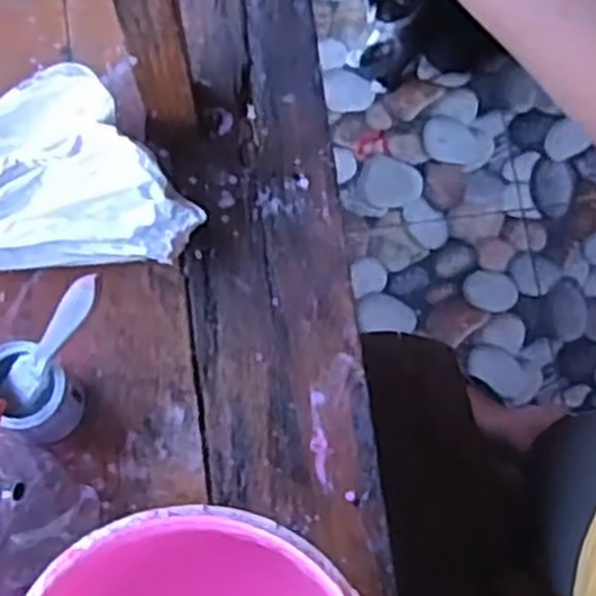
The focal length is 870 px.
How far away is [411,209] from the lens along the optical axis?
4.779 feet

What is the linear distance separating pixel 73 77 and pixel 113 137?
0.065 metres

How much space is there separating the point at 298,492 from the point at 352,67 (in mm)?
1070

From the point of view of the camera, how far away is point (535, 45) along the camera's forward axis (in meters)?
0.388

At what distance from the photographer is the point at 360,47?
152.2 cm

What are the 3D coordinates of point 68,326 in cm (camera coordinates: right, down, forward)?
(-13.7, 1.8, 52.3)

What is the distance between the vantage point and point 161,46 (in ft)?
1.849

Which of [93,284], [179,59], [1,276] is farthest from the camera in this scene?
[1,276]

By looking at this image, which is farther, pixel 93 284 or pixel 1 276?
pixel 1 276

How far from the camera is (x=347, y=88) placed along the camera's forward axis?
151.8cm

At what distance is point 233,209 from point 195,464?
0.624 ft

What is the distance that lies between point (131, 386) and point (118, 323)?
48mm

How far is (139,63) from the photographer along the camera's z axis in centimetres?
58.3

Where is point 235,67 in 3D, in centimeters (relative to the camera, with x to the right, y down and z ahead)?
(-4.7, -17.2, 69.7)

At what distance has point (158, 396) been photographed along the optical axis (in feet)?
2.001

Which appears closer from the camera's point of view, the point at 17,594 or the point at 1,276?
the point at 17,594

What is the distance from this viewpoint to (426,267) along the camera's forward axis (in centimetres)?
142.5

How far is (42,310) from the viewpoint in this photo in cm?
64.1

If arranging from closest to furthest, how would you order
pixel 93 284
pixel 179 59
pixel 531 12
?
pixel 531 12 < pixel 93 284 < pixel 179 59

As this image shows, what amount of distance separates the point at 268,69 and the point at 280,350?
0.222 meters

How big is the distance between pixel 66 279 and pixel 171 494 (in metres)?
0.178

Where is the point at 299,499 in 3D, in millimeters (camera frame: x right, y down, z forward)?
(1, 139, 588)
